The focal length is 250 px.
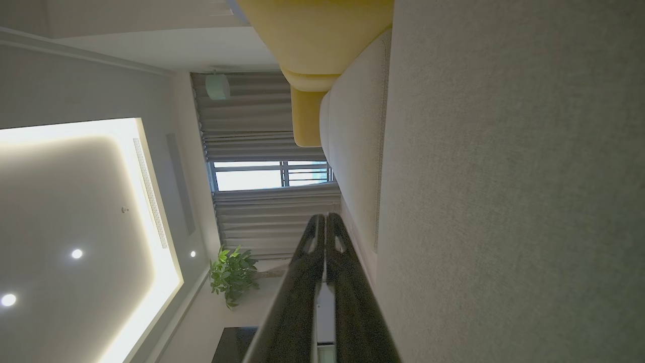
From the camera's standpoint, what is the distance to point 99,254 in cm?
218.0

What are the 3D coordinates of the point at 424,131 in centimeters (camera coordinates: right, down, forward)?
(9.7, -6.7, 23.7)

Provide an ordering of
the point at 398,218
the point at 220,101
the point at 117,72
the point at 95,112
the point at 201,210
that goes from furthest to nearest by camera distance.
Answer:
the point at 201,210 → the point at 220,101 → the point at 117,72 → the point at 95,112 → the point at 398,218

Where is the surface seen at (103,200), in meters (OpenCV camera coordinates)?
(-2.039, -0.009, 2.246)

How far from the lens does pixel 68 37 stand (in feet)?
4.98

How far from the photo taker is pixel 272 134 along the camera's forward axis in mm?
3731

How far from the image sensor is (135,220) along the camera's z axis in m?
2.67

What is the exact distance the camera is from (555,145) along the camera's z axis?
11.3 centimetres

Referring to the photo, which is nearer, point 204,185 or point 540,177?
point 540,177

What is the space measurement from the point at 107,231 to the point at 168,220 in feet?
3.39

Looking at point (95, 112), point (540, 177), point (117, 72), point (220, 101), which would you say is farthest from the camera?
point (220, 101)

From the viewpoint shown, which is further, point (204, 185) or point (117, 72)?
point (204, 185)

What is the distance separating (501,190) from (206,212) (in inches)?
174.13

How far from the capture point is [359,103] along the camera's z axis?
0.64m

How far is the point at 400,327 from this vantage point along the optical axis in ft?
1.00

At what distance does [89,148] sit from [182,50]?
1.18 meters

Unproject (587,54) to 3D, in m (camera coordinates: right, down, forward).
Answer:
(0.111, -0.061, 0.096)

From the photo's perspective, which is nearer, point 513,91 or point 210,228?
point 513,91

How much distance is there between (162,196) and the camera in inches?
125.56

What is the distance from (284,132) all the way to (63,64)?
241.1 cm

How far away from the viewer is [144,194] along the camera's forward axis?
9.281ft

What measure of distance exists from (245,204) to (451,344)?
414.5cm

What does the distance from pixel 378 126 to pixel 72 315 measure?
2694mm
